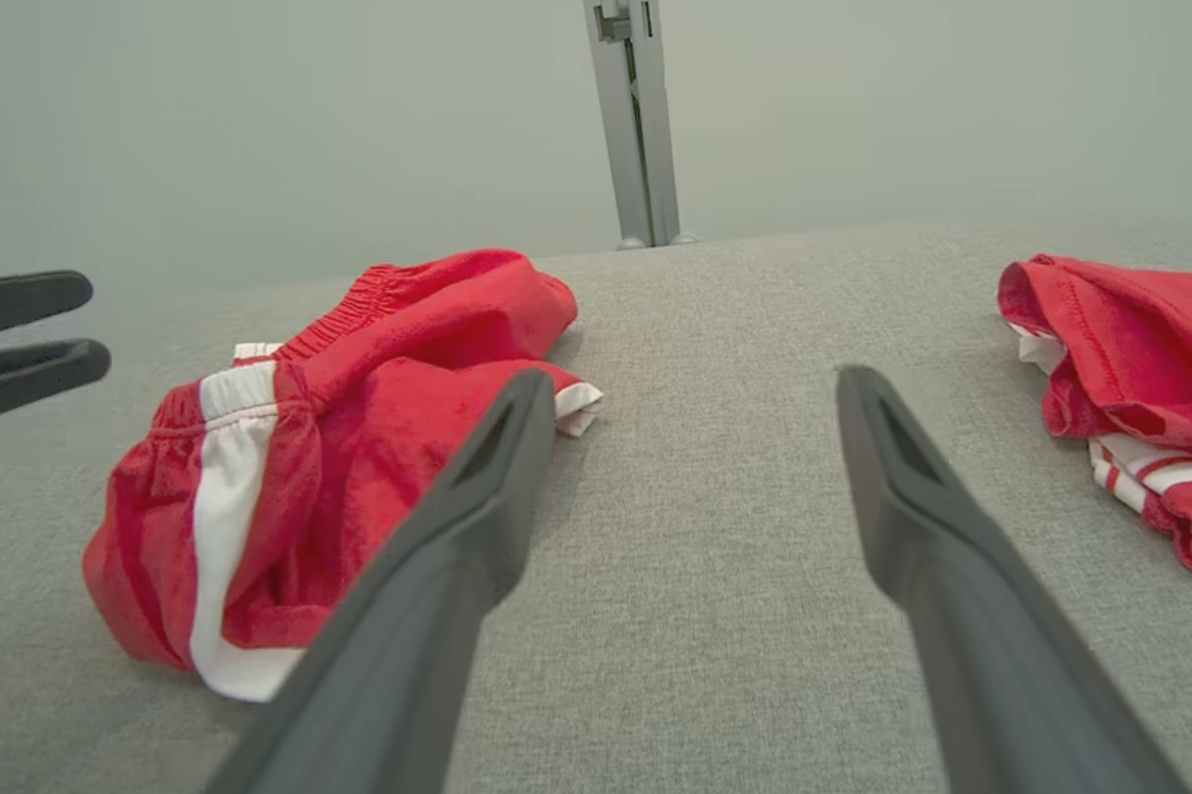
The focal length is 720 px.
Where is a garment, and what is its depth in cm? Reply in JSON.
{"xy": [298, 447], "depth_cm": 22.9}
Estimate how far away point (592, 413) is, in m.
0.33
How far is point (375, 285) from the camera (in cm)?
34.6
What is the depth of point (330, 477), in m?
0.24
